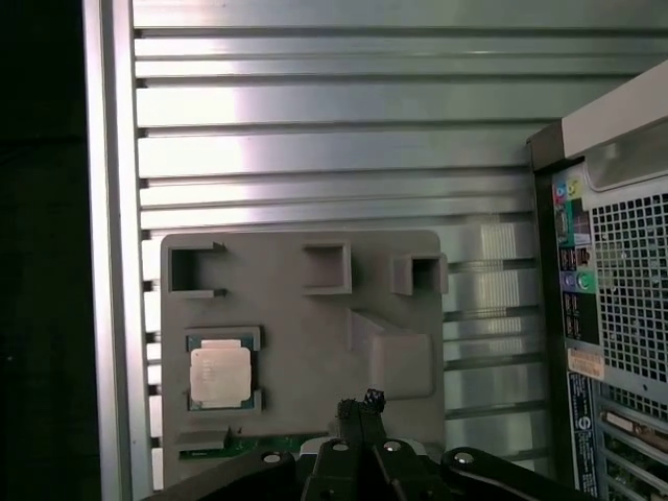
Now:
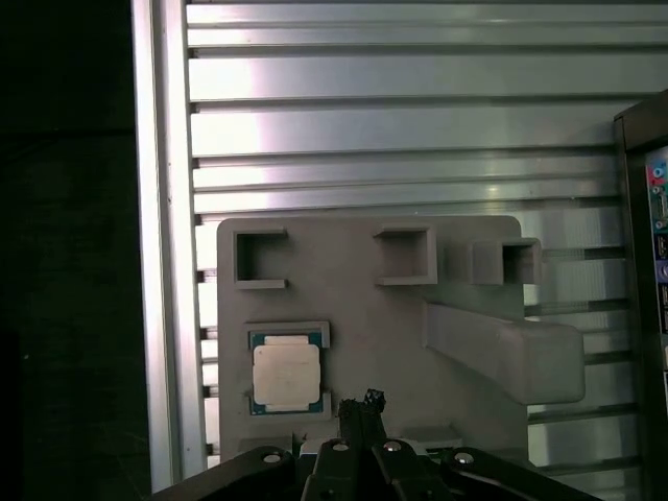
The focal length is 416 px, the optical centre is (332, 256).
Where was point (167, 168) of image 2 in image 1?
[116, 188]
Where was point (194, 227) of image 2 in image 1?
[141, 241]
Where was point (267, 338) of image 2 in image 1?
[203, 342]
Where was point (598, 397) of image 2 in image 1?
[512, 394]
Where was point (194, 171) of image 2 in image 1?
[141, 191]
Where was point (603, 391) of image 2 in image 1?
[517, 389]
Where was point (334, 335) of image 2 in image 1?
[266, 339]
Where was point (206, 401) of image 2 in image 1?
[150, 399]
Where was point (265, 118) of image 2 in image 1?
[210, 142]
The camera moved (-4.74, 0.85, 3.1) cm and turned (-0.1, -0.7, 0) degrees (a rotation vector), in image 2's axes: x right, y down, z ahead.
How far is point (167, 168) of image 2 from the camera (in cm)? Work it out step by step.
In image 1: (116, 188)
Lens distortion: small
With the camera's turn undone = (116, 188) rotated by (0.1, 0.7, 0) degrees = (122, 188)
Parallax in x = 122 - 167 = -45 px
Pixels from centre = 122 - 332 = -210 px
Depth = (focal length × move right - pixels from centre × move ahead) / parallax = (416 × (-4.74) - (-210) × 3.1) / (-45) = (-1971.84 - (-651)) / (-45) = -1320.84 / (-45) = 29.4 cm
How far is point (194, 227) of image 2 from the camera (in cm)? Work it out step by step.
In image 1: (141, 241)
Lens distortion: small
With the camera's turn undone = (141, 241) rotated by (0.1, 0.7, 0) degrees = (147, 240)
Parallax in x = 147 - 194 = -47 px
Pixels from centre = 147 - 332 = -185 px
Depth = (focal length × move right - pixels from centre × move ahead) / parallax = (416 × (-4.74) - (-185) × 3.1) / (-47) = (-1971.84 - (-573.5)) / (-47) = -1398.34 / (-47) = 29.8 cm
